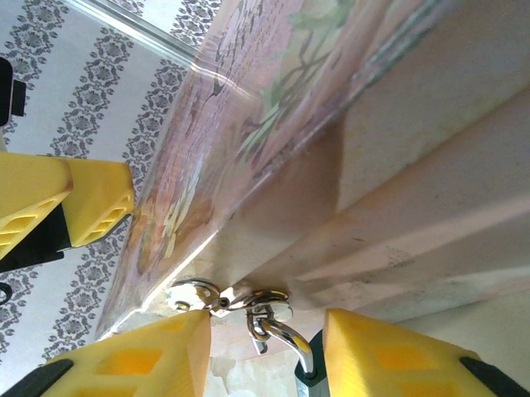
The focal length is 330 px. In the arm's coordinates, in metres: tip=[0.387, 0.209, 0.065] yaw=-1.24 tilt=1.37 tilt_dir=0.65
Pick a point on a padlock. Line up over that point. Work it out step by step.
Padlock: pixel (290, 337)
Going straight down, the gripper lands at: (293, 331)
Offset right in the picture ≈ -0.004 m
Offset up in the picture ≈ -0.001 m
Picture right, in the arm's axes = (cos(yaw), sin(yaw)) = (cos(-1.24), sin(-1.24)) = (0.325, -0.946)
Picture up, in the arm's axes = (-sin(yaw), cos(yaw)) = (0.946, 0.325)
Move = offset right × picture right + offset up × picture up = -0.004 × (0.325, -0.946) + (-0.001) × (0.946, 0.325) = (-0.002, 0.003) m
Goal = tip + move = (0.387, 0.209) + (-0.002, 0.003) = (0.385, 0.212) m
Length of the move = √((-0.002)² + 0.003²) = 0.004 m
Lined up before the move (within 0.02 m)? 0.004 < 0.02, so yes
